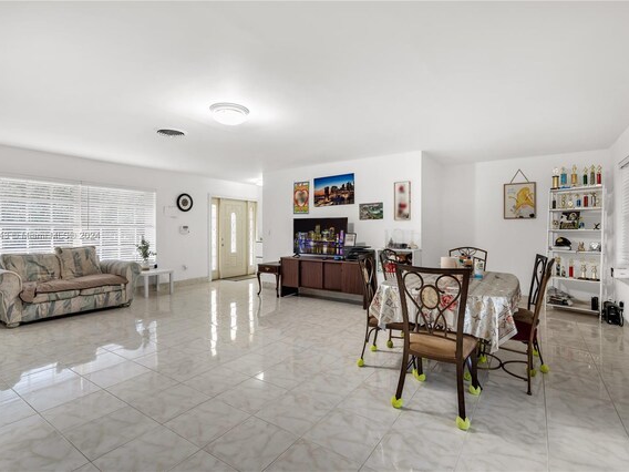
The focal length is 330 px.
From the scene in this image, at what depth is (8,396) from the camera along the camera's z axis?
2.40 m

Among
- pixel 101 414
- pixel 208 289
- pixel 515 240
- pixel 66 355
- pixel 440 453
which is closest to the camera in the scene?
pixel 440 453

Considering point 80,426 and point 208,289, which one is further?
point 208,289

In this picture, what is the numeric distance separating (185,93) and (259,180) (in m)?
5.12

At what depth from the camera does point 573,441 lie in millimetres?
1902

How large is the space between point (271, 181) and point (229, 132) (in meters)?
2.73

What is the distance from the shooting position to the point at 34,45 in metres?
2.23

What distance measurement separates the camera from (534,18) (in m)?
1.96

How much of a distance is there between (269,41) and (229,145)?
283cm

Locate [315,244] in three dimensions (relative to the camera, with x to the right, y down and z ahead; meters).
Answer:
(0.01, 0.15, 5.97)

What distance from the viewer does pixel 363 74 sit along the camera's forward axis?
2663mm

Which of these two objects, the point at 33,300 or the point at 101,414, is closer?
the point at 101,414

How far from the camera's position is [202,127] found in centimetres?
401

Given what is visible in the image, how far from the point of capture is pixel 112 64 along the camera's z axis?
2.48 metres

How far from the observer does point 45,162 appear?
5.28 meters

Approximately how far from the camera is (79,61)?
243 centimetres

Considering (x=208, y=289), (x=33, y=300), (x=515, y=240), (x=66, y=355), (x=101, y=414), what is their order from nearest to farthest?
(x=101, y=414)
(x=66, y=355)
(x=33, y=300)
(x=515, y=240)
(x=208, y=289)

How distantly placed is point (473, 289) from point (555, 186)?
3511 millimetres

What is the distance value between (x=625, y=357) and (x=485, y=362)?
4.48ft

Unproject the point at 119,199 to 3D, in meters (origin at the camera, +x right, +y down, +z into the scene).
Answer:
(-3.69, -0.68, 6.24)

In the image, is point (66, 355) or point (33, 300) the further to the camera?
point (33, 300)

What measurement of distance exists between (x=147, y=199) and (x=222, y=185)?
1.85 meters

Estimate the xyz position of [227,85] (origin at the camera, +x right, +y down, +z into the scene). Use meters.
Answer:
(-0.75, -1.29, 2.84)
